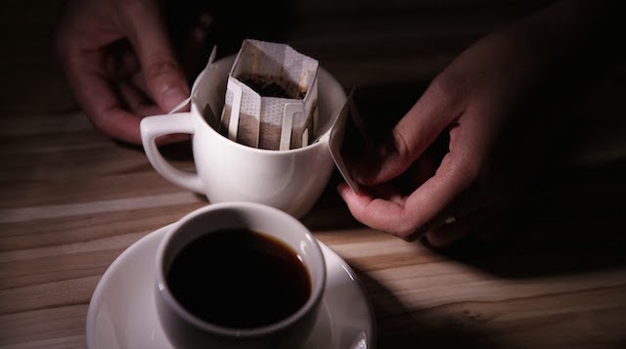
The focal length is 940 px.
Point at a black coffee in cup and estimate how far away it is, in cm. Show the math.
Position in the image: (239, 279)
Endpoints: (167, 273), (310, 284)
Size in pixels = √((310 - 167)² + (284 - 273)²) = 143 px
True size ≈ 7.3 cm
Distance = focal length × true size / size in pixels = 940 × 7.3 / 143 = 48.0 cm
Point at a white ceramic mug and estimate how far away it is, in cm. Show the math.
Position in the image: (243, 160)
Endpoints: (141, 133), (333, 164)
Size in pixels = √((333 - 141)² + (164 - 133)²) = 194 px
True size ≈ 10.9 cm
Distance = focal length × true size / size in pixels = 940 × 10.9 / 194 = 52.8 cm
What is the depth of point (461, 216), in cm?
54.8
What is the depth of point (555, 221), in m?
0.585
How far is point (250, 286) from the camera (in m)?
0.476
